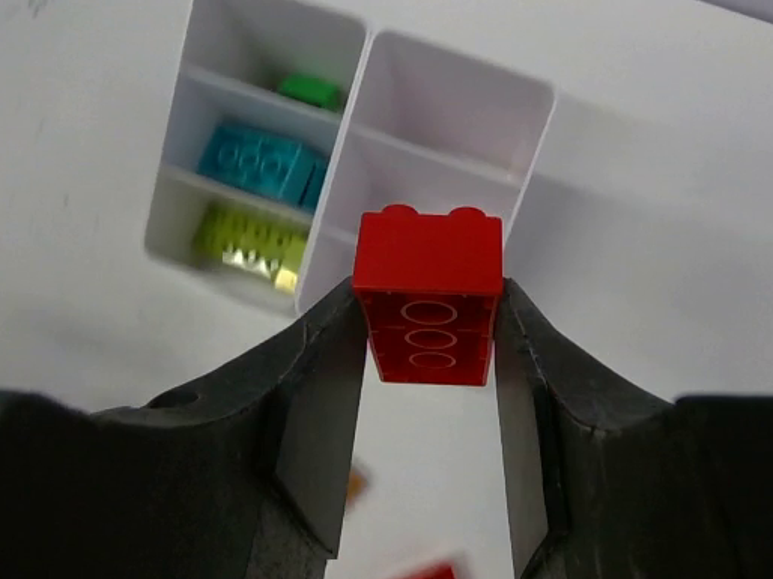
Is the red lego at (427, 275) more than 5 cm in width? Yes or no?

no

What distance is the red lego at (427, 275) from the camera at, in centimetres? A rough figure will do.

12 cm

